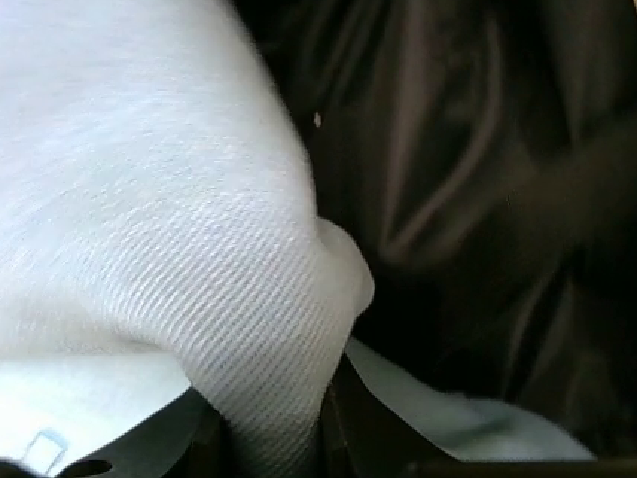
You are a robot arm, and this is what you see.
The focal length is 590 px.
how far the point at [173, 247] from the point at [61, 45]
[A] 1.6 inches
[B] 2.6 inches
[B] 2.6 inches
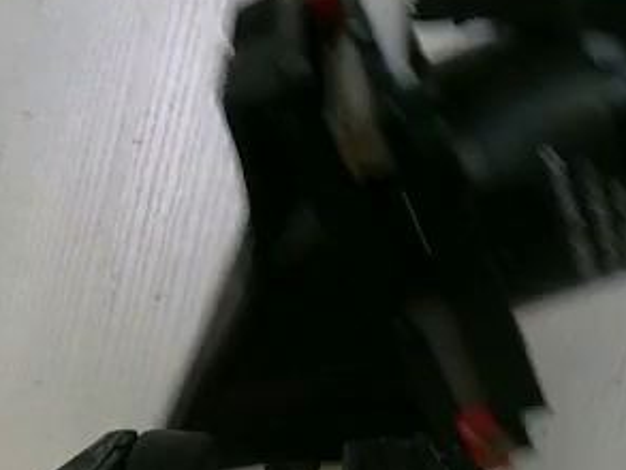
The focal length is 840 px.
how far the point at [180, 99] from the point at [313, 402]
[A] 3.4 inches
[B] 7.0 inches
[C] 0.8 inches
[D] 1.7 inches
[B] 7.0 inches
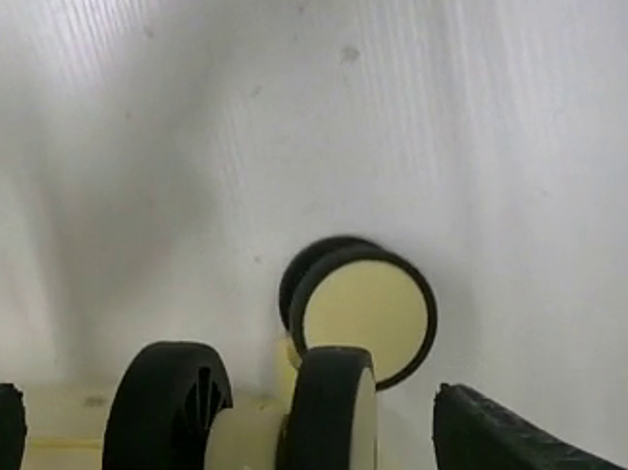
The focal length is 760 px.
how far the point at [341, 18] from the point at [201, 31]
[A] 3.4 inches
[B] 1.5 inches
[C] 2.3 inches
[C] 2.3 inches
